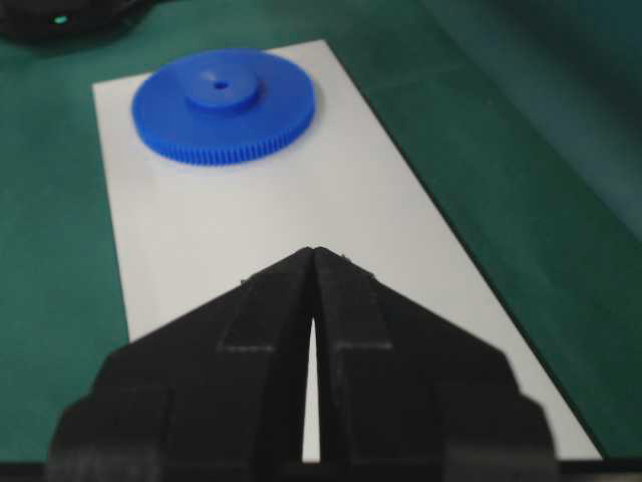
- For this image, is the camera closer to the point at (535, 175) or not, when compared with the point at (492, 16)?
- Yes
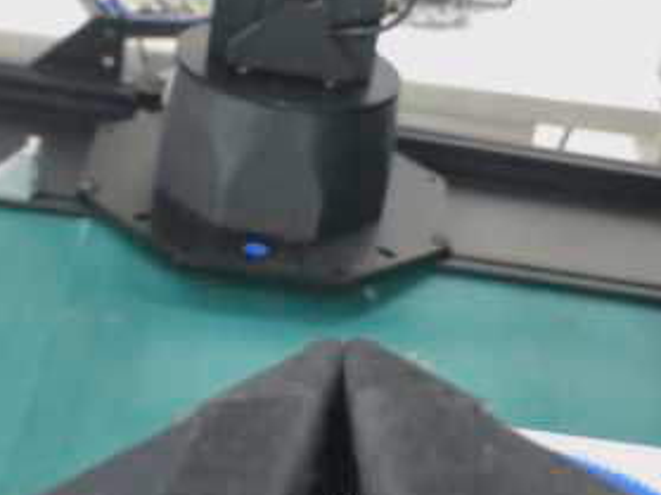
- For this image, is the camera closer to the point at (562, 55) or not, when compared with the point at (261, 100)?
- No
